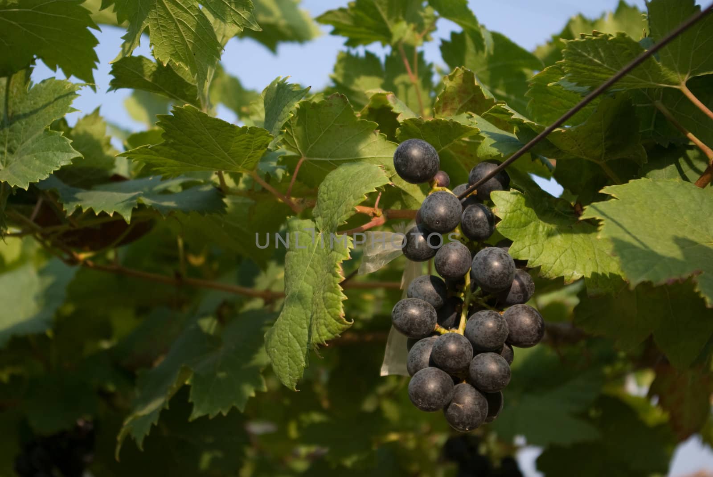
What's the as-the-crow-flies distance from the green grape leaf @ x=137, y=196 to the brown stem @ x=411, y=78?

0.192 metres

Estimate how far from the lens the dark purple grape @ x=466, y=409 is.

0.378 metres

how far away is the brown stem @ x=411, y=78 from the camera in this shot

0.592 metres

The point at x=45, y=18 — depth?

0.479 metres

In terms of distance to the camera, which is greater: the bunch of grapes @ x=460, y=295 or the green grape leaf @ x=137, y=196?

the green grape leaf

